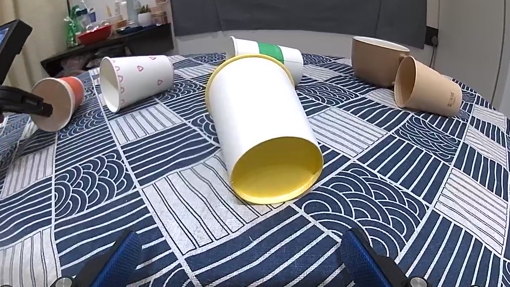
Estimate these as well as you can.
Is the yellow-rimmed white cup at column 273, row 158 too wide to go between the gripper's fingers at their full opening of 4 inches? no
Across the image, toward the yellow-rimmed white cup at column 273, row 158, which way does the tan cup at column 421, row 89 need to go? Left or right? left
Seen from the camera, does the tan cup at column 421, row 89 appear closer or farther than the yellow-rimmed white cup at column 273, row 158? farther
